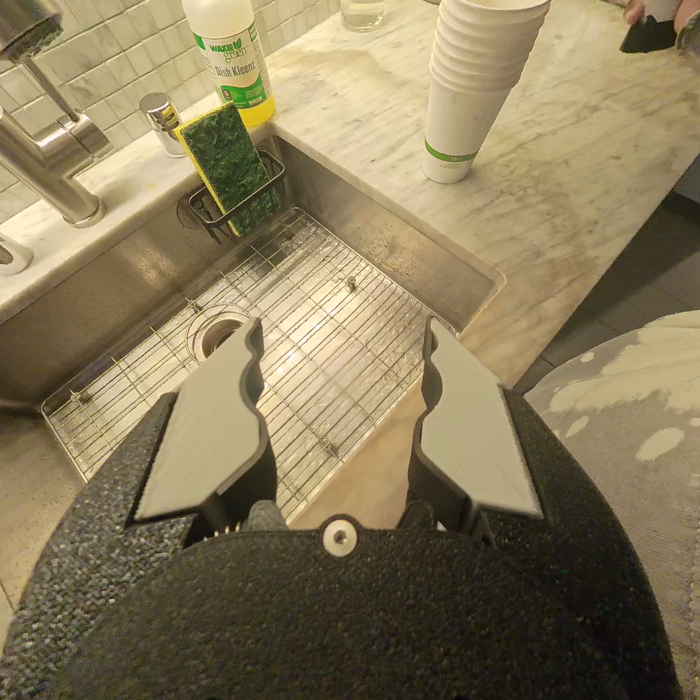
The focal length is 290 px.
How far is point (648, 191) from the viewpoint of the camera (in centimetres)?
37.3

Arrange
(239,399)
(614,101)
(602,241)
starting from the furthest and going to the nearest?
(614,101) → (602,241) → (239,399)

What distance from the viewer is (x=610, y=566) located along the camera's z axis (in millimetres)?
52

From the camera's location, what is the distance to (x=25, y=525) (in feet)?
1.08

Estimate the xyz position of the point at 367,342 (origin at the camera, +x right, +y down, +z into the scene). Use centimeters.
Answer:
(3.0, -1.3, 50.2)

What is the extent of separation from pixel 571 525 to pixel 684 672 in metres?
0.10

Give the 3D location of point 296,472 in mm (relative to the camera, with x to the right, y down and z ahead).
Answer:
(-79, 182, 436)

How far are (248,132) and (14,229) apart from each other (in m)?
0.34

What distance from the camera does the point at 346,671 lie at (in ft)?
0.13

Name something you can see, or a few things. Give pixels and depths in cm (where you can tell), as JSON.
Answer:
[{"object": "steel sink", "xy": [412, 246], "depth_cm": 42.6}, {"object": "black wire caddy", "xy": [236, 211]}, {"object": "drain", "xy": [217, 335]}, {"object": "wet wire grid", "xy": [326, 341]}, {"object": "marble counter", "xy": [549, 182], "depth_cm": 38.4}]

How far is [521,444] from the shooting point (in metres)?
0.07

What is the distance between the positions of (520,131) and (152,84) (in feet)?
1.73

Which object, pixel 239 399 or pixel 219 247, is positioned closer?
pixel 239 399

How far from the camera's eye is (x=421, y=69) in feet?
1.56

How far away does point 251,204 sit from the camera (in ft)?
1.52

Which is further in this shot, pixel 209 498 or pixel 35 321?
pixel 35 321

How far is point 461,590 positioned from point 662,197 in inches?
21.44

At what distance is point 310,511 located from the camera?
0.869 ft
